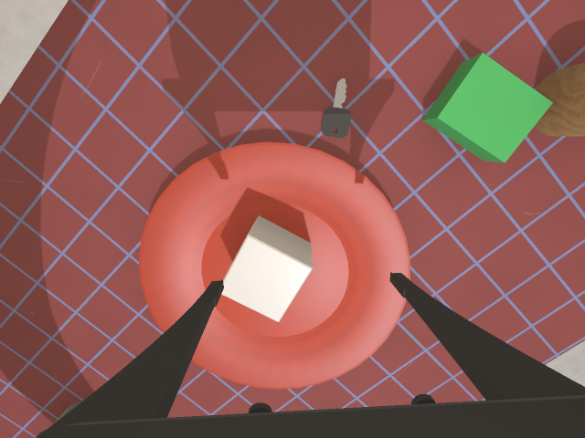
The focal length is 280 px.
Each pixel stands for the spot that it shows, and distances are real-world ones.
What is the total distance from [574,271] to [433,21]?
0.793 ft

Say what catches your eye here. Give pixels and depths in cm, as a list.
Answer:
- plate (304,207): 23.3 cm
- block (269,269): 19.4 cm
- key (337,114): 21.3 cm

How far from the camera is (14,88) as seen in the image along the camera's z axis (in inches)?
8.62

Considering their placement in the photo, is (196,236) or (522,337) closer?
(196,236)

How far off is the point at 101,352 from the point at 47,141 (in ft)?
0.681

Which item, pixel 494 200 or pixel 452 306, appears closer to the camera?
pixel 494 200

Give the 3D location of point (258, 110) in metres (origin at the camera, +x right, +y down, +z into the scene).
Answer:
(-0.027, -0.084, 0.218)

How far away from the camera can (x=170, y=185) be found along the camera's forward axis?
0.219 m

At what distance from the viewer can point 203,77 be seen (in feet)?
0.697

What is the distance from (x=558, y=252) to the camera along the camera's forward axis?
9.49 inches

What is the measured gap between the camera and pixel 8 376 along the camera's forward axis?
0.298m

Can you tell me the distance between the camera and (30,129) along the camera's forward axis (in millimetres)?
227

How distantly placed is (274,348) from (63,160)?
0.247m

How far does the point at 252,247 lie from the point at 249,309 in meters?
0.098

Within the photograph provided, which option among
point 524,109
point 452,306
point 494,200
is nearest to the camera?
point 524,109

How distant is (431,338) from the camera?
0.881ft

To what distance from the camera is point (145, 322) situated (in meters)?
0.274

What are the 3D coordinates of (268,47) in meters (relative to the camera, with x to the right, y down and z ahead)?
(-0.018, -0.126, 0.206)
